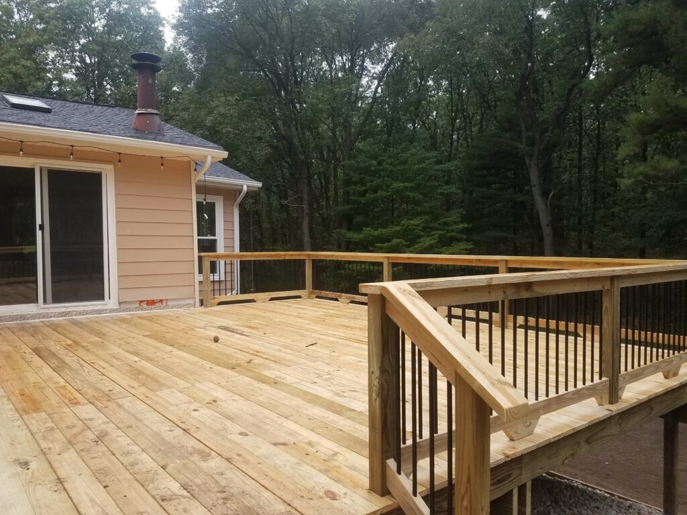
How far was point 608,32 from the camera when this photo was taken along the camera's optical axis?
10.2 metres

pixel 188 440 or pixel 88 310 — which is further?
pixel 88 310

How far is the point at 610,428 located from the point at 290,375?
2054 millimetres

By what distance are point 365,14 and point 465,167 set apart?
19.4 feet

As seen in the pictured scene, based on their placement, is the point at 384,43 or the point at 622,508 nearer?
the point at 622,508

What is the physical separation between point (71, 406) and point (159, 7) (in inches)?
826

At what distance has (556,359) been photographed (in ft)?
7.88

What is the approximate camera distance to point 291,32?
15016 millimetres

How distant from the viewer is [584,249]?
16.0 meters

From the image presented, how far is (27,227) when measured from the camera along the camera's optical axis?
211 inches

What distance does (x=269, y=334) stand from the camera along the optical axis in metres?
5.00

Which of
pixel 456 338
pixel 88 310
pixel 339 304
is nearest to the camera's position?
pixel 456 338

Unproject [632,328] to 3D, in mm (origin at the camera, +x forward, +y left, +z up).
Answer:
(3176, -1890, -462)

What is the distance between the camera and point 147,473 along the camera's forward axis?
6.63 feet

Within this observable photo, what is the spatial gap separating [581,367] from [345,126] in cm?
1349

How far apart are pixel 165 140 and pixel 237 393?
14.2 feet

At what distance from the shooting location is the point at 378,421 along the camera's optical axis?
1840mm

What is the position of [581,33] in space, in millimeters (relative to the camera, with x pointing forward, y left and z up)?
(13469, -6586, 6196)

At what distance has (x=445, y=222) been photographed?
14.8 m

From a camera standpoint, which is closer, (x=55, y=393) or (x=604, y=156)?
(x=55, y=393)

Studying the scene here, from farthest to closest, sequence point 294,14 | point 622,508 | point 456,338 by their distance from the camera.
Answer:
point 294,14
point 622,508
point 456,338

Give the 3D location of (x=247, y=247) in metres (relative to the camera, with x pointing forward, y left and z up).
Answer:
(19.45, 3.85, 0.39)

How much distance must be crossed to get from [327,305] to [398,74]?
475 inches
